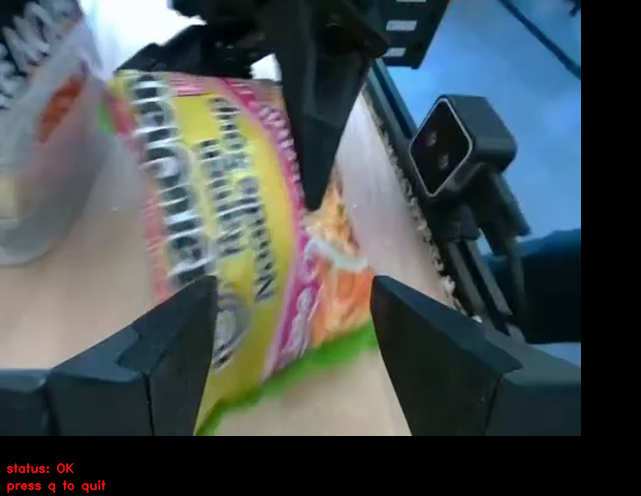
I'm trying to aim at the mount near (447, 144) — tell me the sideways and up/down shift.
Roughly 9.1 cm to the right and 2.3 cm up.
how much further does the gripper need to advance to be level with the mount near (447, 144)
About 11.3 cm, forward only.
